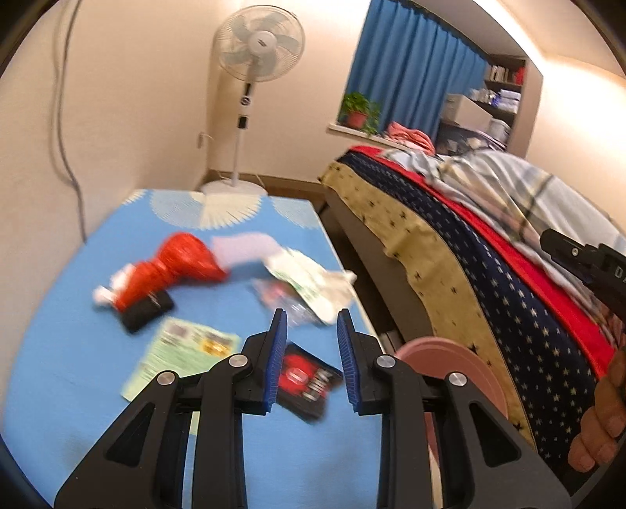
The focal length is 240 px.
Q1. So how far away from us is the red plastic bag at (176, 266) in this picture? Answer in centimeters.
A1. 26.6 centimeters

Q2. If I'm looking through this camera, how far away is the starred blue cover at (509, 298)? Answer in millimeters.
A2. 296 millimeters

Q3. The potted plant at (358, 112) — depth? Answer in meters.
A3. 1.548 meters

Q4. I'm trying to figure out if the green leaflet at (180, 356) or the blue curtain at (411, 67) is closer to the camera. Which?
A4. the green leaflet

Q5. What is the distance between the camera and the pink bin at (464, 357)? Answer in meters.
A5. 0.349 meters

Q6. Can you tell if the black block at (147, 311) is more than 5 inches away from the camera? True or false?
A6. true

